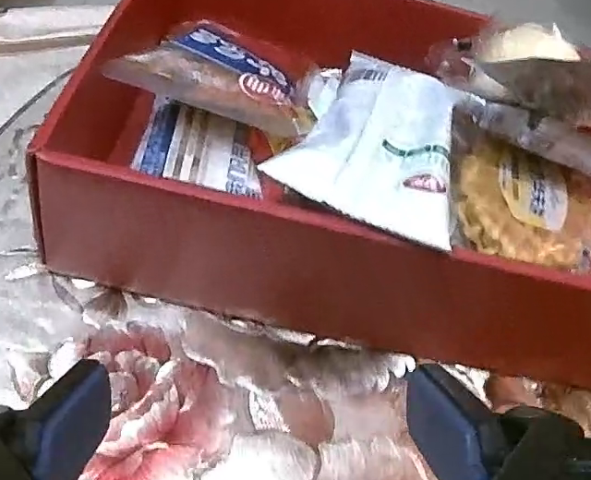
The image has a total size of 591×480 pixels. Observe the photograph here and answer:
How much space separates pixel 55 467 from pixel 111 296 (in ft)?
0.56

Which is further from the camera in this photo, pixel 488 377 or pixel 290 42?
pixel 290 42

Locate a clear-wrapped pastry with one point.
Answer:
(532,65)

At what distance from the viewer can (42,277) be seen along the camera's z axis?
0.27 meters

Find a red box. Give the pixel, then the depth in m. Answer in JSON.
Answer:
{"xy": [375, 295], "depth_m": 0.254}

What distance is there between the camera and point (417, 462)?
0.835 feet

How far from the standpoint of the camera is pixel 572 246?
0.951 feet

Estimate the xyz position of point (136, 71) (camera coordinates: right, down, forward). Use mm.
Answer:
(-65, -69, 269)

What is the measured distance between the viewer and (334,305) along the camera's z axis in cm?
26.2

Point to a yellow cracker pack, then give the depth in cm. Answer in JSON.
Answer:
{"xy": [532, 212], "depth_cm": 29.6}

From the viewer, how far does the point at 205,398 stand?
254mm

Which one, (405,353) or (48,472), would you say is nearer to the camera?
(48,472)

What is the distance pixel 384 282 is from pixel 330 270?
0.02 meters

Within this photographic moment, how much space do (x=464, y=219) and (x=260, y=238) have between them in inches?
4.18

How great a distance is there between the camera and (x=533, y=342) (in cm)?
26.4

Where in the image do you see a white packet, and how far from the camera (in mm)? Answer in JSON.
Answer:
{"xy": [375, 166], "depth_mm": 248}

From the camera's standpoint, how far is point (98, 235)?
0.25 m

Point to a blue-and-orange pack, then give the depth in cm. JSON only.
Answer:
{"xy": [227, 78], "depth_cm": 27.6}

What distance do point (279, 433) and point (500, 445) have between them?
0.507 feet

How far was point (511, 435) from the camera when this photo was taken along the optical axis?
10.8 cm

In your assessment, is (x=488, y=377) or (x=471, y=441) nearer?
(x=471, y=441)

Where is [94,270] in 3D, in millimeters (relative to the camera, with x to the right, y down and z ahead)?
(-80, 12, 267)
